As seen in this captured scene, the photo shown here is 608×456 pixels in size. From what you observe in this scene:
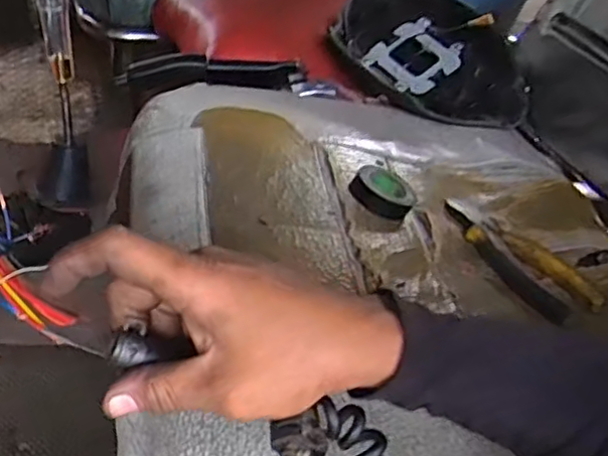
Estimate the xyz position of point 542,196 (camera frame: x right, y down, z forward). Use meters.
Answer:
(0.211, -0.027, 0.658)

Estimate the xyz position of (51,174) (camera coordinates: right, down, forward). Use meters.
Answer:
(-0.365, -0.080, 0.868)

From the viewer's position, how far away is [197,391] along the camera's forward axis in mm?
278

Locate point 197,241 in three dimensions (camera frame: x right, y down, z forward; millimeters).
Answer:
(-81, 10, 469)

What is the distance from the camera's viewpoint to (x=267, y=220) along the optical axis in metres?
0.50

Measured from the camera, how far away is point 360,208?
546 mm

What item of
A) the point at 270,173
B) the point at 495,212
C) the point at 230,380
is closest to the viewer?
the point at 230,380

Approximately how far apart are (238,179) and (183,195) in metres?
0.05

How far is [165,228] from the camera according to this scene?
1.569 ft

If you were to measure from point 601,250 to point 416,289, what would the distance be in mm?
206

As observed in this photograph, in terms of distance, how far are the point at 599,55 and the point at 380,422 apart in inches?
19.88

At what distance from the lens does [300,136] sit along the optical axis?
0.62 m

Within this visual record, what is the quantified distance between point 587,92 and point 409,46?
7.37 inches

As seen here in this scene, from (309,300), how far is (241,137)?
1.043 feet

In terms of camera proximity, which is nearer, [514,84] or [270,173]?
[270,173]

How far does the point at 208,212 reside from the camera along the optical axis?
0.49 meters

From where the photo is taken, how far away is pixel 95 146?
1193 mm

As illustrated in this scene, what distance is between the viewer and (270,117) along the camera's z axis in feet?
2.11

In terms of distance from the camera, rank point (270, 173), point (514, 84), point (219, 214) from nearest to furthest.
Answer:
point (219, 214)
point (270, 173)
point (514, 84)

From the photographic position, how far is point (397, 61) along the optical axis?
0.79m

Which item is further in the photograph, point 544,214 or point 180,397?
point 544,214

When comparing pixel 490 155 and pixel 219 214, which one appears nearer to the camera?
pixel 219 214

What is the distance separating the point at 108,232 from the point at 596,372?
0.867 feet
